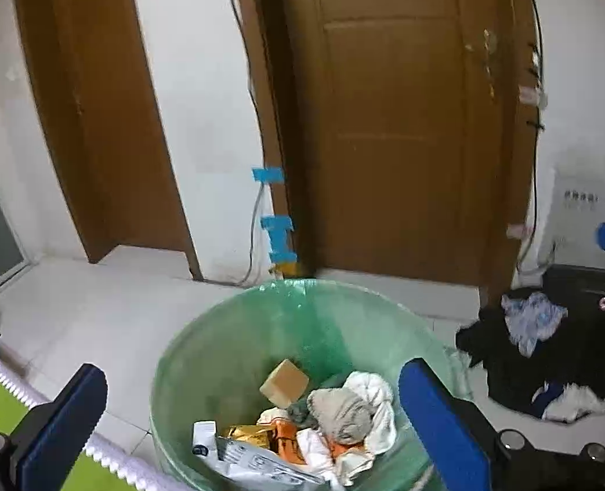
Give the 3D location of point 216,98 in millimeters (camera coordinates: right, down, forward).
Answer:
(-302, -544, 1202)

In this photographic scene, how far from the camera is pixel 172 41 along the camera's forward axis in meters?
1.118

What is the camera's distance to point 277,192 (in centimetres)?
131.6

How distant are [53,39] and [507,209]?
2.384m

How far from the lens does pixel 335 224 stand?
5.160ft

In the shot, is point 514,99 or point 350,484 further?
point 514,99

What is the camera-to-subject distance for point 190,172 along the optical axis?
1405 mm

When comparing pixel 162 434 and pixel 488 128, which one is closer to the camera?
pixel 162 434

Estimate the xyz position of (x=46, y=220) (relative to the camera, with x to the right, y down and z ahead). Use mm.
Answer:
(-1745, -204, 1982)

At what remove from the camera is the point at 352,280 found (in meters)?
1.608

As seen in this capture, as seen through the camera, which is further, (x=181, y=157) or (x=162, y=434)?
(x=181, y=157)

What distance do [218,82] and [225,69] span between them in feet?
0.190

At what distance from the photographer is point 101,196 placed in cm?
197.4

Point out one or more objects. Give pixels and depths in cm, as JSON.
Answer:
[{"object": "tan sponge block", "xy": [285, 386], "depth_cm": 38.1}, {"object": "grey cloth wad", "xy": [339, 411], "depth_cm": 30.3}, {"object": "green-lined trash bin", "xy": [228, 350], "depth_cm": 36.7}]

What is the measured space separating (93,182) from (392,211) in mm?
1733

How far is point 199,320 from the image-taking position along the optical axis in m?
0.337

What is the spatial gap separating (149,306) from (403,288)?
46.36 inches

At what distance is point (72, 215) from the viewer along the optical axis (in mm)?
1832
